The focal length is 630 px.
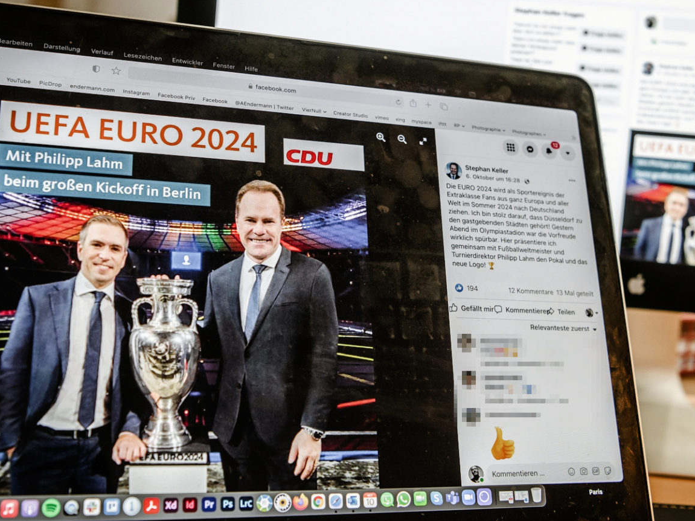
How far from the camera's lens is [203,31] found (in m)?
0.38

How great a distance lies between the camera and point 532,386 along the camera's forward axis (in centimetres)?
39

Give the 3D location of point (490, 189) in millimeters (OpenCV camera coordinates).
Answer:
(95, -48, 419)

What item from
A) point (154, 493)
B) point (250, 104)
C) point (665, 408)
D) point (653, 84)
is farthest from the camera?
point (665, 408)

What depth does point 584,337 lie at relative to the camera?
1.35 ft

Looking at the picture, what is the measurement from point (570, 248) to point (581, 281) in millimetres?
23

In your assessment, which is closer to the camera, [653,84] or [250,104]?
[250,104]

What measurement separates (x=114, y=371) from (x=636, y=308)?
0.47 m

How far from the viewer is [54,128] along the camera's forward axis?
35 cm

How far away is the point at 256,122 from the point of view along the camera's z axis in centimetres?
38

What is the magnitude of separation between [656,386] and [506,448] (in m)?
0.44

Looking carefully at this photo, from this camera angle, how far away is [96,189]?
345 millimetres

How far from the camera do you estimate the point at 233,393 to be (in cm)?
34

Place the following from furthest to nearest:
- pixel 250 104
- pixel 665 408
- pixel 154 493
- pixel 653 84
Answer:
pixel 665 408
pixel 653 84
pixel 250 104
pixel 154 493

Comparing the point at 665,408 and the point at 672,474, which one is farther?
the point at 665,408

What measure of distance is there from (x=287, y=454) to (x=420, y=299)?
4.7 inches

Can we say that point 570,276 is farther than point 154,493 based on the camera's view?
Yes

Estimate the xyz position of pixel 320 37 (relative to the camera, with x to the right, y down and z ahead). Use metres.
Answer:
(-0.03, -0.20, 0.56)

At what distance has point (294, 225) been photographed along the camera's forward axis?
372 millimetres

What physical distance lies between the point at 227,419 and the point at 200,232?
102 mm

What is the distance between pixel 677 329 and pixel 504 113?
17.5 inches

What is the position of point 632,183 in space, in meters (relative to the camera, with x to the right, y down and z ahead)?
(0.26, -0.07, 0.57)

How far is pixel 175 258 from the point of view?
345 millimetres
